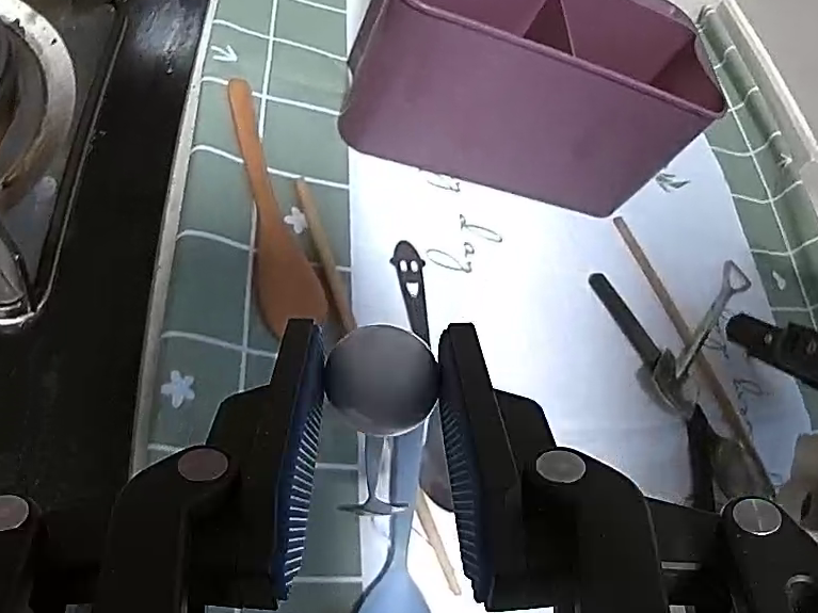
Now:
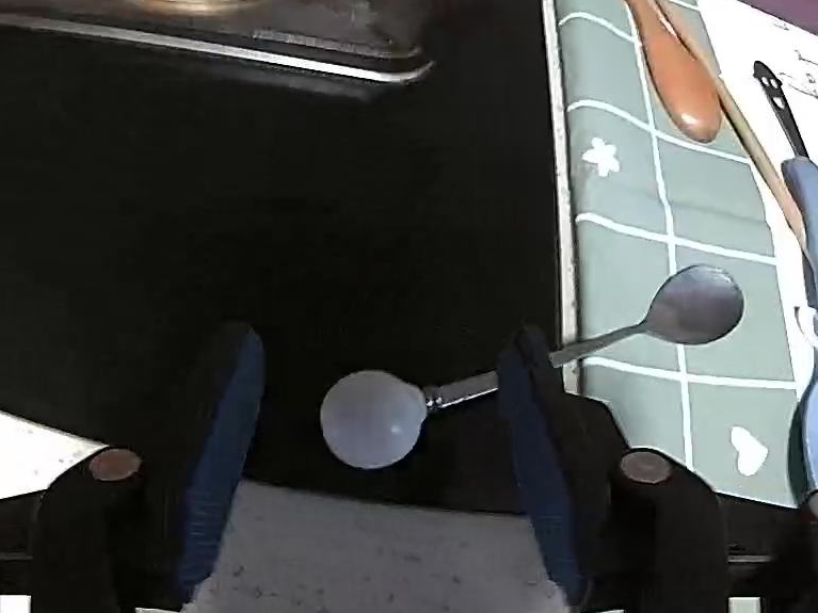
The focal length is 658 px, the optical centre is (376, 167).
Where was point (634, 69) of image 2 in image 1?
[239, 284]
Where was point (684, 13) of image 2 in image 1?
[326, 197]
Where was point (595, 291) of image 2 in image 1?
hidden
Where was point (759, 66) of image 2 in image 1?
[403, 247]
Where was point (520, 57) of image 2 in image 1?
[128, 283]
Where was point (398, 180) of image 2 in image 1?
[8, 415]
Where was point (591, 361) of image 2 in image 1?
hidden
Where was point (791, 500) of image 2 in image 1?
out of view
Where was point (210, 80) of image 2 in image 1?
out of view
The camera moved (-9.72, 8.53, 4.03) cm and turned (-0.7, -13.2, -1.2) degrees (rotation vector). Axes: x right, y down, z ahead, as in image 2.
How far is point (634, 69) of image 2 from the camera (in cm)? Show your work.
Same point in image 1: (239, 284)
Lens distortion: too large to triangulate
Depth ≈ 24.6 cm
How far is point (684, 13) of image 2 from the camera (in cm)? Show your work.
Same point in image 1: (326, 197)
Lens distortion: too large to triangulate
Depth ≈ 28.7 cm
